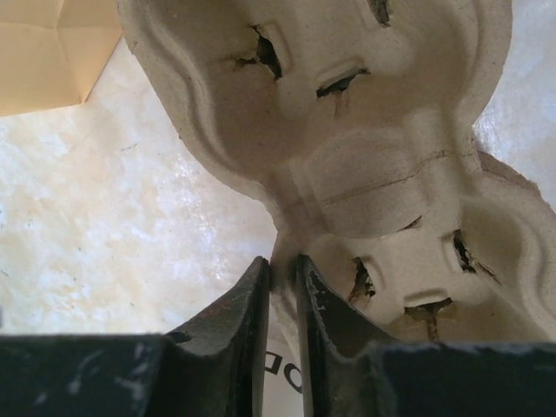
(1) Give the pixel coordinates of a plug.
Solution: I can't spot any plug.
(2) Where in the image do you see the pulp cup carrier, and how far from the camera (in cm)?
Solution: column 360, row 130, 13.3 centimeters
